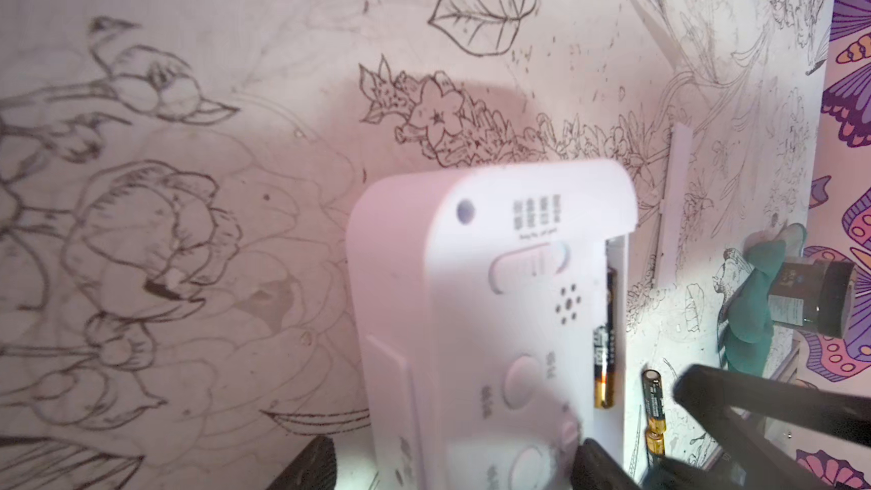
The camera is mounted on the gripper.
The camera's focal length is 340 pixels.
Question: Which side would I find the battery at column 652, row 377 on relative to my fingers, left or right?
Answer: right

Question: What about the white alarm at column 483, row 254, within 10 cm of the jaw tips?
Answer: yes

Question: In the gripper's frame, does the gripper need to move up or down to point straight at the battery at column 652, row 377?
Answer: down

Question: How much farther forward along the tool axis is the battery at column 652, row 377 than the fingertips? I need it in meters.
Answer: 0.102 m

